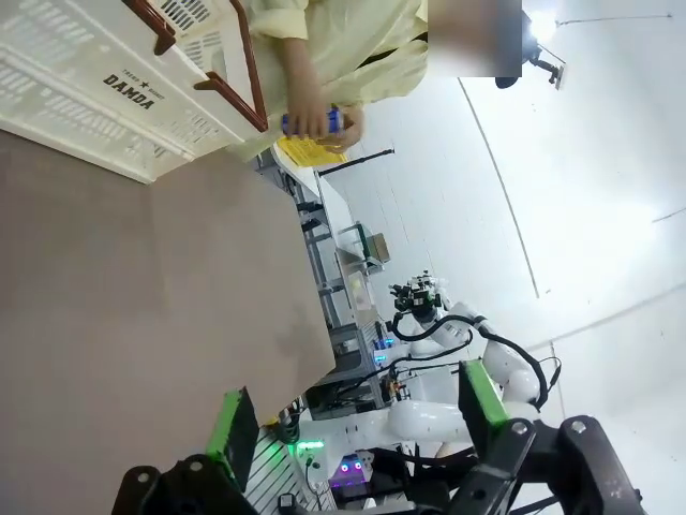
true distance the plain white wall located at x=600, y=161 to the spot at x=600, y=245: 1.0 m
the plain white wall located at x=600, y=161 distance to camera: 3.7 m
the spot at x=637, y=129 or the spot at x=333, y=401 farther away: the spot at x=637, y=129
depth difference (the spot at x=373, y=35 farther than the spot at x=132, y=392): 0.4 m
camera-to-spot at x=43, y=285 distance: 0.3 m
3D dist the spot at x=373, y=35 to the spot at x=637, y=129: 4.7 m
the spot at x=132, y=392 ↔ the spot at x=671, y=234 distance: 5.3 m
